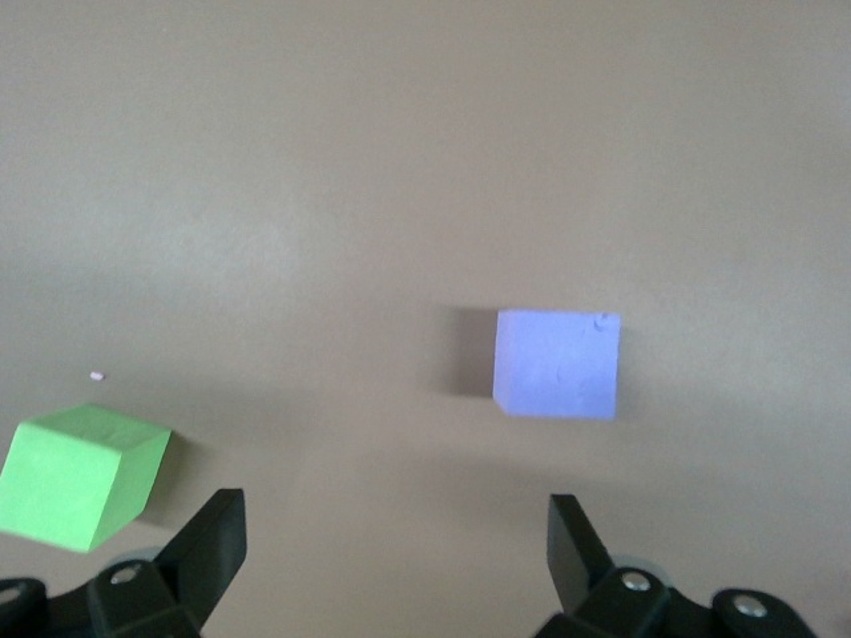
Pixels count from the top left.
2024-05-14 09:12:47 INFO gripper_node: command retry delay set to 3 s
How far away from the fingertips is the green cube @ (84, 473)? A rough figure will do.
219 mm
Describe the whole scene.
Two blocks, one green and one blue-purple, sit on a plain grey-beige surface. The black fingers of a gripper reach in from the bottom edge, and a tiny pale speck lies near the green block.
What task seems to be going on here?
Probably picking up or moving blocks
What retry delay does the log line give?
The log line gives a retry delay of 3 s.
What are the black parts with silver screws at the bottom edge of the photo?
Robot gripper fingers
